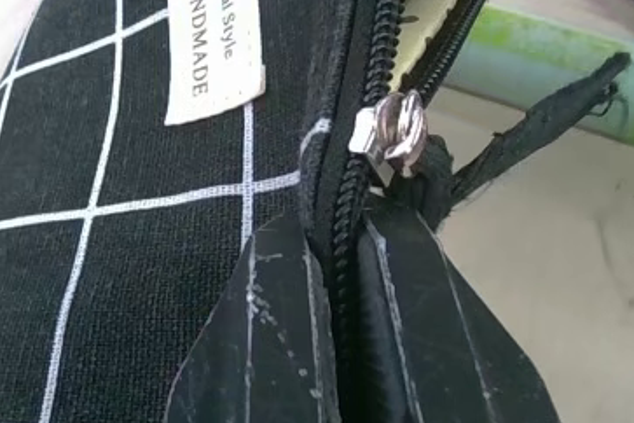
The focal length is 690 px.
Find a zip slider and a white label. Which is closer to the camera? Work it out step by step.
Zip slider: at (392, 130), depth ~ 8.4 cm
White label: at (217, 77), depth ~ 13.4 cm
Compare the depths: 8.4 < 13.4
Answer: zip slider
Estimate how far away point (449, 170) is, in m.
0.093
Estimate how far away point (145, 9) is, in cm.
16.3
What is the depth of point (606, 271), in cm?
15.1
